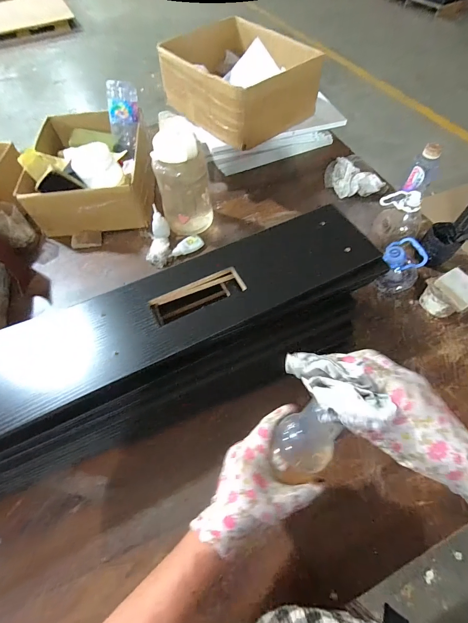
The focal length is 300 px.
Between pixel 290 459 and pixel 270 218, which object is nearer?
pixel 290 459

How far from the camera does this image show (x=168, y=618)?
26.5 cm

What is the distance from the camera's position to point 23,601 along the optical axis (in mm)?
397

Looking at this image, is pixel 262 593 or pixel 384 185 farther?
pixel 384 185

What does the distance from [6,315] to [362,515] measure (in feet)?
2.39

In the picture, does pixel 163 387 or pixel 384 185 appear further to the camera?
pixel 384 185

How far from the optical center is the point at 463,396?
0.53 meters

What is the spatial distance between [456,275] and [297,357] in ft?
1.50

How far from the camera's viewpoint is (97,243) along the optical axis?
0.70 meters

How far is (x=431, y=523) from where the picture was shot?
1.414 feet

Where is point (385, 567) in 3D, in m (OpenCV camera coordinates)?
(0.208, 0.353, 0.412)

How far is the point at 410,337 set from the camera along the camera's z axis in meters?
0.58

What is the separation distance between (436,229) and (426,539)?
1.858 feet

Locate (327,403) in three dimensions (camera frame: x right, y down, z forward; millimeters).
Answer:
(78, 76, 248)

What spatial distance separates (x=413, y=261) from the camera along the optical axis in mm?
629

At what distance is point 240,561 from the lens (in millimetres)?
408

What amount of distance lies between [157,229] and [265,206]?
28.0cm

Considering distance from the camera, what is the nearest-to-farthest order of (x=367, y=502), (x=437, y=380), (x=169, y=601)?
(x=169, y=601)
(x=367, y=502)
(x=437, y=380)

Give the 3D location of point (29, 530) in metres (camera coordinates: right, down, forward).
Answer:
(-0.295, 0.317, 0.432)

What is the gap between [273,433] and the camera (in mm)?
334

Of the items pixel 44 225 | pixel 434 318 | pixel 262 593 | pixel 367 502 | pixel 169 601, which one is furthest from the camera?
pixel 44 225

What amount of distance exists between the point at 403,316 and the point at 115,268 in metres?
0.62

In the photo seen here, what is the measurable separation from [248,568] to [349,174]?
2.697 ft
